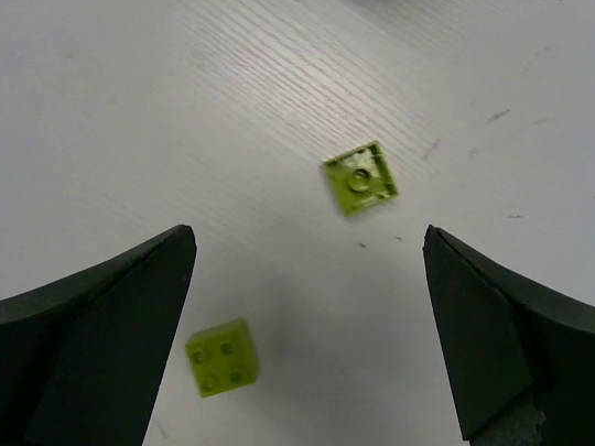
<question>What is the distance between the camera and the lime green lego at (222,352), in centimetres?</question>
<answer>Estimated at 23.5 cm.</answer>
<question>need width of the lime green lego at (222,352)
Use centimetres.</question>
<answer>About 3.5 cm.</answer>
